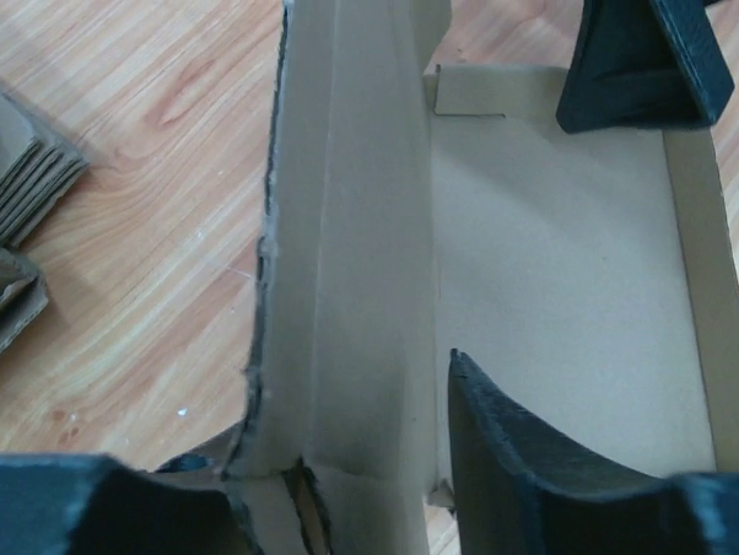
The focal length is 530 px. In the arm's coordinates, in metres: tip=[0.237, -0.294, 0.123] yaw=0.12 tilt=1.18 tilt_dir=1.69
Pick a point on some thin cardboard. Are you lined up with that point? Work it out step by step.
Thin cardboard: at (484, 233)
Spot straight below the gripper: (396, 400)
Error right in the image ≈ 0.044 m
Error up in the image ≈ 0.084 m
Image right, in the arm's axes = (cos(yaw), sin(yaw)) = (cos(0.12), sin(0.12)) = (0.993, 0.120)
Image up, in the arm's axes = (-sin(yaw), cos(yaw)) = (-0.120, 0.993)
Move = error right × image right + error up × image up = 0.044 × (0.993, 0.120) + 0.084 × (-0.120, 0.993) = (0.034, 0.089) m
Goal = tip + move = (0.237, -0.294) + (0.034, 0.089) = (0.271, -0.205) m
Distance to move = √(0.034² + 0.089²) = 0.095 m
Lined up (within 0.02 m)? 0.095 ≥ 0.02, so no
